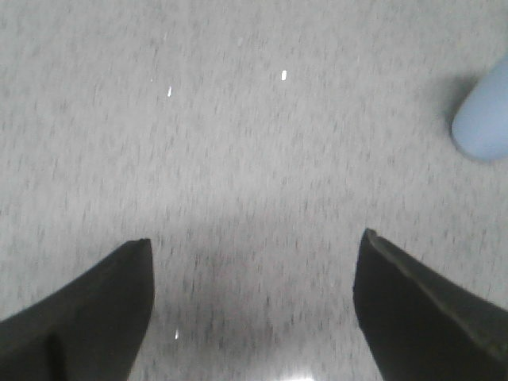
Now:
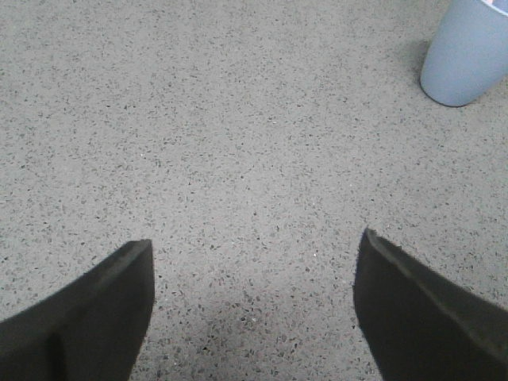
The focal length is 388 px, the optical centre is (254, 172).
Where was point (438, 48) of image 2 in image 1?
[478, 106]
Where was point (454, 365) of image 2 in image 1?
on the gripper
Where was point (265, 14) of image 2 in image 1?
[280, 41]
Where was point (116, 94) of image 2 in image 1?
[113, 152]
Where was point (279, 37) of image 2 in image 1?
[295, 72]
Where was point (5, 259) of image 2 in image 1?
out of view
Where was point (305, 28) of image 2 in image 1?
[326, 60]
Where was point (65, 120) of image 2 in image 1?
[57, 187]
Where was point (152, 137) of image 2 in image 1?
[155, 208]
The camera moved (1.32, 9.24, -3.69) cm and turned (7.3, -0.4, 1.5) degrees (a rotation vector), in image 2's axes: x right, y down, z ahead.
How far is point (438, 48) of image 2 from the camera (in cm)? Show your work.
Match in image 1: (478, 106)
Lens distortion: small
Corrected for the turn = (478, 106) rotated by (-7.3, 0.4, -1.5) degrees = (477, 150)
Parallax in y = 150 - 48 = 102 px
Pixels from centre = 150 - 172 = -22 px
Depth = (focal length * move down - pixels from centre * move ahead) / parallax = (388 * 9.24 - (-22) * (-3.69)) / 102 = (3585.12 - 81.18) / 102 = 3503.94 / 102 = 34.4 cm
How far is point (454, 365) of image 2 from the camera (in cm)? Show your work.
Match in image 1: it moves with the camera, so can't triangulate
Estimated depth: about 7.1 cm
